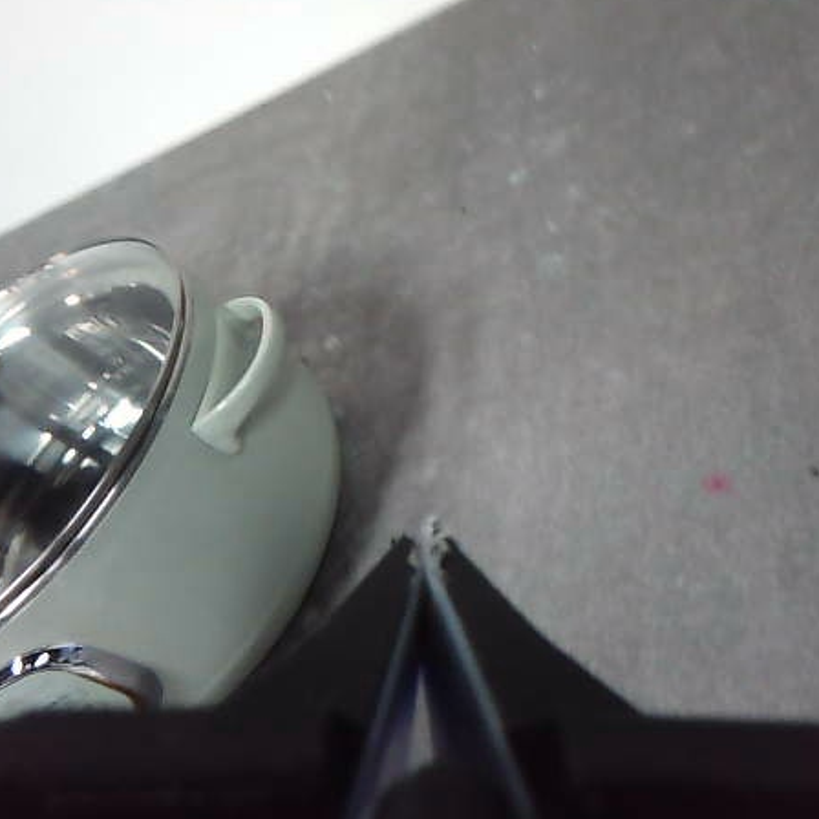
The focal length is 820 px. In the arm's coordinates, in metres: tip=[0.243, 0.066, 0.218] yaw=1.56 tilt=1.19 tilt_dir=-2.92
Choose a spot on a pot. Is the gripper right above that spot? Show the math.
Pot: pixel (183, 543)
Going straight down, the gripper lands: below the picture
Gap right in the picture ~ -0.178 m
Gap up in the picture ~ 0.117 m
Picture right, in the arm's axes = (cos(yaw), sin(yaw)) = (cos(1.56), sin(1.56)) = (0.011, 1.000)
Picture up, in the arm's axes = (-sin(yaw), cos(yaw)) = (-1.000, 0.011)
Move = gap right * picture right + gap up * picture up = -0.178 * (0.011, 1.000) + 0.117 * (-1.000, 0.011) = (-0.119, -0.177) m
Goal = tip + move = (0.243, 0.066) + (-0.119, -0.177) = (0.124, -0.111) m
Length of the move = sqrt((-0.119)**2 + (-0.177)**2) = 0.213 m
Lined up (within 0.02 m)? 0.213 >= 0.02, so no
